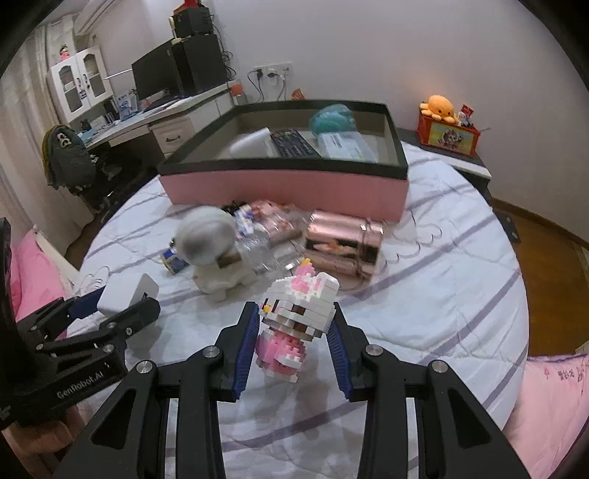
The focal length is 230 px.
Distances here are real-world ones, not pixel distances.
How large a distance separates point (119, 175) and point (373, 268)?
6.581 ft

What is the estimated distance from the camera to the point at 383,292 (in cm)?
15.8

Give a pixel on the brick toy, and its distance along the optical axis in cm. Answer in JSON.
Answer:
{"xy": [296, 313], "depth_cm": 9.6}

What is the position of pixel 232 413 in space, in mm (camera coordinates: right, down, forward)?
(-37, 103, 116)

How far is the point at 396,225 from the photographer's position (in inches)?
7.82

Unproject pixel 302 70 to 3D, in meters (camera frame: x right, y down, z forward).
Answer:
(0.073, -1.045, 0.993)

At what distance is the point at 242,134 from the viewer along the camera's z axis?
0.387 metres

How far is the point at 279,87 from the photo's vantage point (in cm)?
110.7

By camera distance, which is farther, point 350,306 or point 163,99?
point 163,99

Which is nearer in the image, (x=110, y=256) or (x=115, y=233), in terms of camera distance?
(x=110, y=256)

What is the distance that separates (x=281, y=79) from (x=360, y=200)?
1.312 metres

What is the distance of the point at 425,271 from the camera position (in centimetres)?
16.2

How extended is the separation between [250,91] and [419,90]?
3.352ft

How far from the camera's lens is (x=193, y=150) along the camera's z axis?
0.288 meters

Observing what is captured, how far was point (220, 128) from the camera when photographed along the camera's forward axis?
0.338 metres

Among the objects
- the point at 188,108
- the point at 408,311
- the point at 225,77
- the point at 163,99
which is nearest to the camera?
the point at 408,311

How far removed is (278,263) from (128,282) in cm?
12.6

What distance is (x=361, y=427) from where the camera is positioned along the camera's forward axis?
100 millimetres
